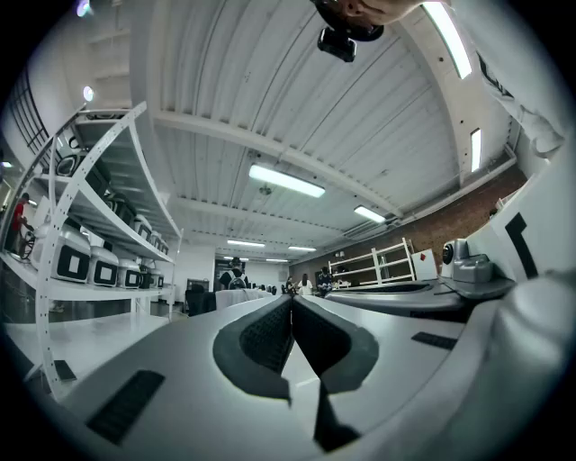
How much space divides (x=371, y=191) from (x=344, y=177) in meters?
0.91

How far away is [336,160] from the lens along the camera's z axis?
1907mm

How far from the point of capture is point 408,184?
89.84 inches

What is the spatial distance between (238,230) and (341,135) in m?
3.59

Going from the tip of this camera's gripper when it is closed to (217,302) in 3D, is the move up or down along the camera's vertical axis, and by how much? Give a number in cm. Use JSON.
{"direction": "down", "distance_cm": 20.8}

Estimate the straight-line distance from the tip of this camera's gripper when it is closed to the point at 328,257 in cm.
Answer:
494.2

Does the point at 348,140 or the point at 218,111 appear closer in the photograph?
the point at 218,111

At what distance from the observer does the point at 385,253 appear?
3.55m

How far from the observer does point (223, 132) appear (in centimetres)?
124.7

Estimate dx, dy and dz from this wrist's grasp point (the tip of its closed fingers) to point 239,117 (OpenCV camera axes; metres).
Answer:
(-0.571, -1.357, 1.156)

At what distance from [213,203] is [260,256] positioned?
263.8 centimetres

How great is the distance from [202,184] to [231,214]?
0.93 metres

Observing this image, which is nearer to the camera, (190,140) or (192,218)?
(190,140)

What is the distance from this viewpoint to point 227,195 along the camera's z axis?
2613 millimetres

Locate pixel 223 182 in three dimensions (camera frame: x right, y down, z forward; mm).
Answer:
(-1167, -853, 2248)

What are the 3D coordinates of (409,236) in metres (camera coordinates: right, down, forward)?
(3.464, 0.195, 3.116)

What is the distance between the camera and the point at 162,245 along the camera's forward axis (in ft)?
4.71

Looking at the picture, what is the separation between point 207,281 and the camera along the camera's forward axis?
172.71 inches

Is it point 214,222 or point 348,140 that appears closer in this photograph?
point 348,140

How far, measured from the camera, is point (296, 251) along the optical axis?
193.52 inches

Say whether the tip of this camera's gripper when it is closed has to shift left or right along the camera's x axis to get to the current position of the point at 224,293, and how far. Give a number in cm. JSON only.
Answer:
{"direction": "left", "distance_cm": 23.9}

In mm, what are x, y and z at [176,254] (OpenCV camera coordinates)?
(-1712, 383, 1730)

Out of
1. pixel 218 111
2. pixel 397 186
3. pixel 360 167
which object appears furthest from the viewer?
pixel 397 186

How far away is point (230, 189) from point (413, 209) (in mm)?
4743

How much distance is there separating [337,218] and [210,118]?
11.443 feet

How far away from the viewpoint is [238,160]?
1.86 metres

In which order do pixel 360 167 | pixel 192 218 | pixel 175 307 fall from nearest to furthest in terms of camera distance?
1. pixel 360 167
2. pixel 192 218
3. pixel 175 307
